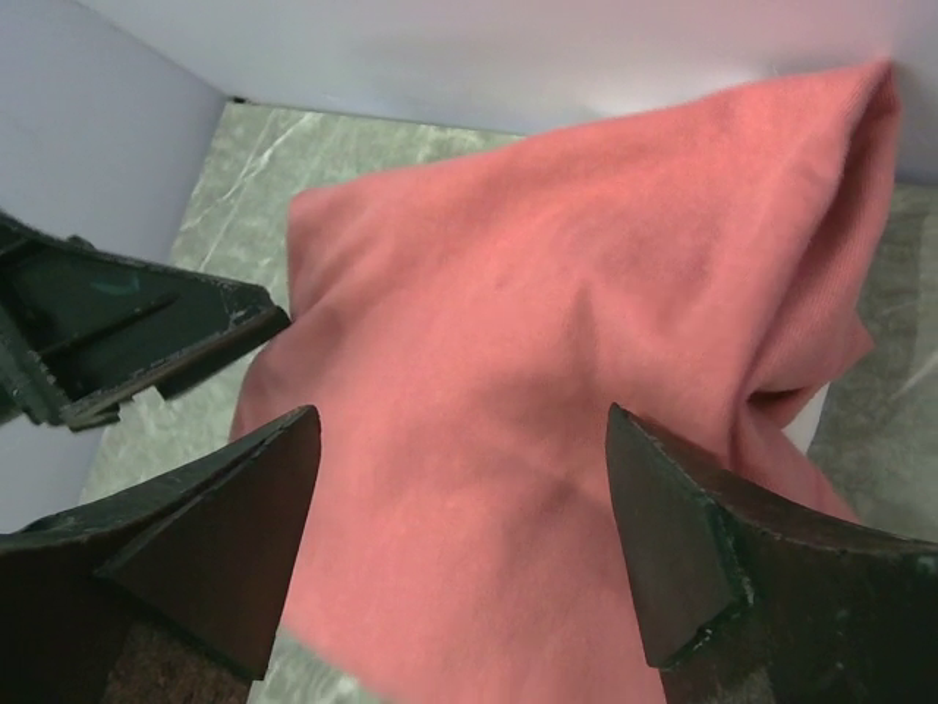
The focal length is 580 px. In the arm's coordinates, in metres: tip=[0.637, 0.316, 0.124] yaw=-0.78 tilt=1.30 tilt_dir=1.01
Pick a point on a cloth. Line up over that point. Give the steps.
Cloth: at (663, 263)
Spot straight below the gripper: (529, 438)
Offset right in the picture: about 0.047 m
Offset up in the picture: about 0.041 m
Picture right, in the arm's axes = (cos(yaw), sin(yaw)) = (cos(-0.78), sin(-0.78)) = (0.711, -0.703)
Picture up, in the arm's axes = (-sin(yaw), cos(yaw)) = (0.703, 0.711)
Move = offset right * picture right + offset up * picture up = 0.047 * (0.711, -0.703) + 0.041 * (0.703, 0.711) = (0.062, -0.004) m
Goal = tip + move = (0.637, 0.316) + (0.062, -0.004) = (0.699, 0.312) m
Length of the move = sqrt(0.062^2 + (-0.004)^2) = 0.062 m
Already lined up (within 0.02 m)? 0.062 >= 0.02, so no
